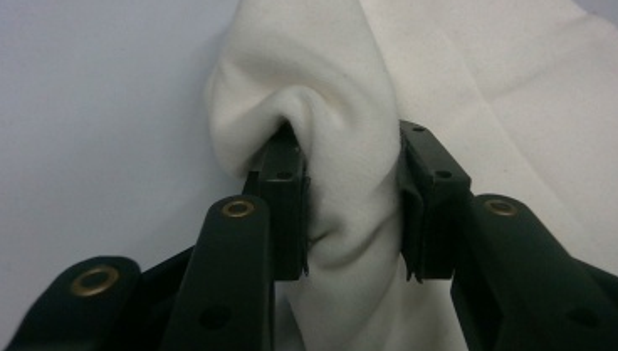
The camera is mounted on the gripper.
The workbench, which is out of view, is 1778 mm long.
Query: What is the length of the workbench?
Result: 1778 mm
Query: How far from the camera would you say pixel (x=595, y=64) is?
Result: Approx. 14.2 centimeters
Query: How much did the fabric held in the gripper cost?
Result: The photo can't show what the fabric cost.
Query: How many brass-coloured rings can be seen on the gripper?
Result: Three
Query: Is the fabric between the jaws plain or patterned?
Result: Plain
